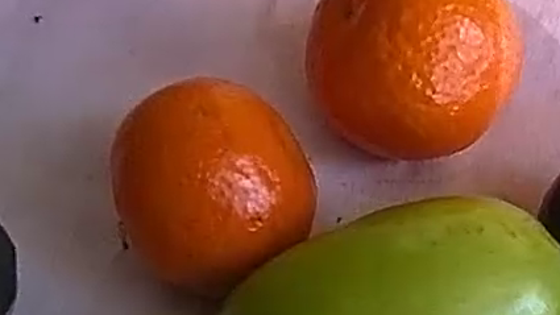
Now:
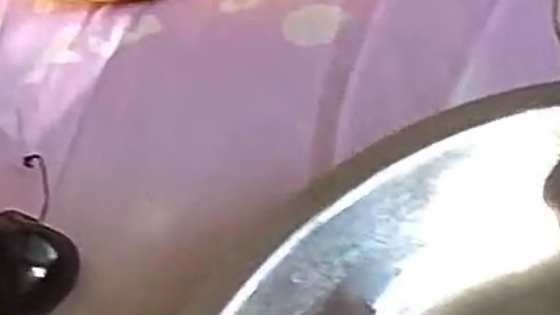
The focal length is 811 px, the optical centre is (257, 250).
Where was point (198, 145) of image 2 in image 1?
out of view
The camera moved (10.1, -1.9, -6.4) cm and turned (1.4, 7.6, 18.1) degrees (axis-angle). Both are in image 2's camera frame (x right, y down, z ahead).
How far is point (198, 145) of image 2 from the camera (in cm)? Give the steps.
In image 1: out of view, so can't triangulate
Depth: about 21.8 cm
